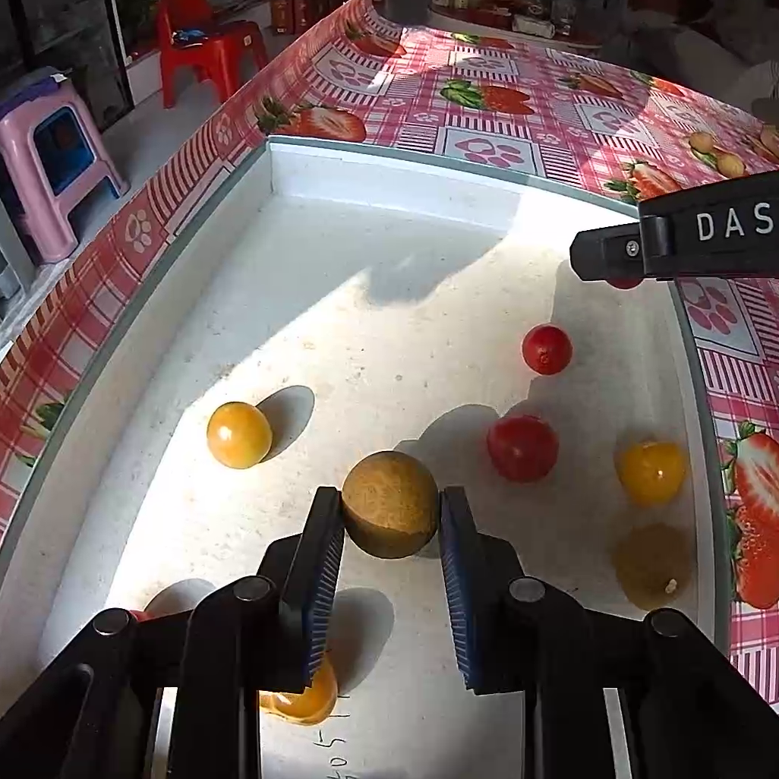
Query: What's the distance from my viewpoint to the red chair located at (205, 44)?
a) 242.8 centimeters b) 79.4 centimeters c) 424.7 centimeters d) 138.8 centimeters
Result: d) 138.8 centimeters
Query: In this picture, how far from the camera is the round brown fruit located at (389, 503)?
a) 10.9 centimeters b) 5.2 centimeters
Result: a) 10.9 centimeters
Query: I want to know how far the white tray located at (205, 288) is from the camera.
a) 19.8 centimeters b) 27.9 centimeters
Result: a) 19.8 centimeters
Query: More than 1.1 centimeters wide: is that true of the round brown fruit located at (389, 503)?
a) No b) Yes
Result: b) Yes
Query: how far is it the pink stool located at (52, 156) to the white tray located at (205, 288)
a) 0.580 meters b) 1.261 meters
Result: b) 1.261 meters
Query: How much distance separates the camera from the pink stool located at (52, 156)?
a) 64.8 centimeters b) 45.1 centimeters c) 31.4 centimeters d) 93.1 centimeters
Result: d) 93.1 centimeters
